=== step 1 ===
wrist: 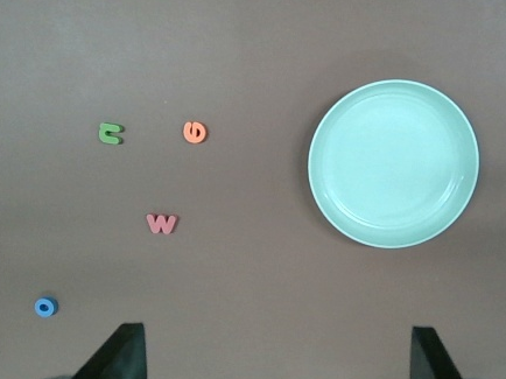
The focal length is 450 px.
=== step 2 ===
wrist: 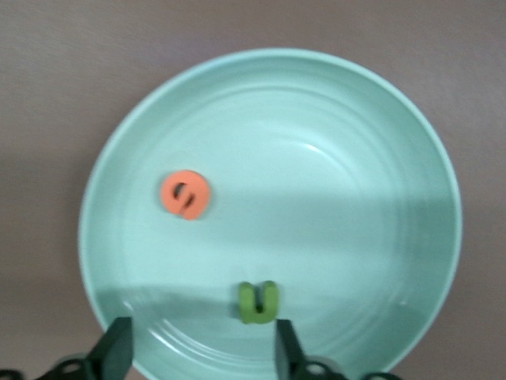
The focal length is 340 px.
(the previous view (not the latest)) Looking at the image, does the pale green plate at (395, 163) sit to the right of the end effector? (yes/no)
Yes.
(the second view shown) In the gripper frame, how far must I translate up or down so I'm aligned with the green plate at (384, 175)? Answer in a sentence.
On the wrist cam picture, the green plate at (384, 175) is away from where the fingers aim, vertically, by 3.0 inches up.
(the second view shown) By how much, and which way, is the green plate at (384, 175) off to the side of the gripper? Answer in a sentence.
To be in line with the green plate at (384, 175), the fingertips should slide 3.8 inches right.
